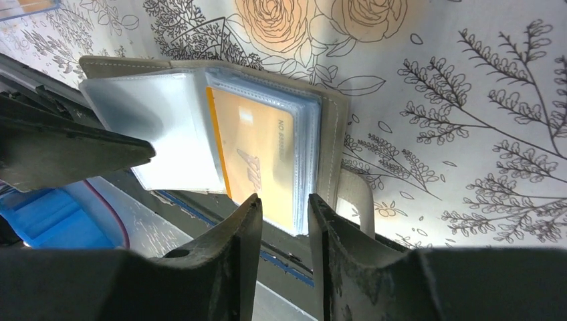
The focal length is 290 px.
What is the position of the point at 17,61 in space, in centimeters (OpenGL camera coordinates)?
(-32.3, 12.3, -34.4)

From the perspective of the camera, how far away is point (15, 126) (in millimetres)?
130

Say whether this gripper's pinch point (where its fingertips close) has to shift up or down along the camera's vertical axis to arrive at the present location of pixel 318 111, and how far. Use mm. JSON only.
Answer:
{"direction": "up", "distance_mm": 42}

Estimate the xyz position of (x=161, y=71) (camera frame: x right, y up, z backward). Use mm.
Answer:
(-66, 49, -152)

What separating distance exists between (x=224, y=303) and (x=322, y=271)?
0.037 m

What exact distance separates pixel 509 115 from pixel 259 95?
0.315 ft

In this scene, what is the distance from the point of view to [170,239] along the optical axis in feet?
1.309

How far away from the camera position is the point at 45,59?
29.0 cm

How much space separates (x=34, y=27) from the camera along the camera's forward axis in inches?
10.25

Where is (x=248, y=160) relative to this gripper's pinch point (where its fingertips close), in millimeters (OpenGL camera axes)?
(-21, 20, -17)

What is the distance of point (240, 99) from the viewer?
142mm

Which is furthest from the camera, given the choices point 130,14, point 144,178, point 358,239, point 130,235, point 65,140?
point 130,235

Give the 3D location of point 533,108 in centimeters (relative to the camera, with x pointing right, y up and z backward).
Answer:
(7.7, 1.7, -9.0)

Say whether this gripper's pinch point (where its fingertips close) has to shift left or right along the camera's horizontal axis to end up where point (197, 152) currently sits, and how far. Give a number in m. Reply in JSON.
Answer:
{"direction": "left", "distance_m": 0.056}

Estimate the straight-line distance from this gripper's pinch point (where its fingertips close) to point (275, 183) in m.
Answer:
0.016

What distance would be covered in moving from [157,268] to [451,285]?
0.037m

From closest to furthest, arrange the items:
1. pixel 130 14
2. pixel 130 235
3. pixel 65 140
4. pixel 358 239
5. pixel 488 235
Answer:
1. pixel 358 239
2. pixel 488 235
3. pixel 65 140
4. pixel 130 14
5. pixel 130 235

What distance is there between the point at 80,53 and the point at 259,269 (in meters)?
0.247

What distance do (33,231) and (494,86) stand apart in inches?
31.19

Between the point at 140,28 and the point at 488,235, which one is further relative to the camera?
the point at 140,28

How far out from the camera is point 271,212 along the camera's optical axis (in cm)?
18.2

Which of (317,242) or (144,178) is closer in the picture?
(317,242)

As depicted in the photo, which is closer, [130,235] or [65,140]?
[65,140]

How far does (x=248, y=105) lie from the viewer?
5.54 inches

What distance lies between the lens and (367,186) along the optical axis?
0.477 feet

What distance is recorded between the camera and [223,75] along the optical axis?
145 mm

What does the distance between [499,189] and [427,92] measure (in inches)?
1.87
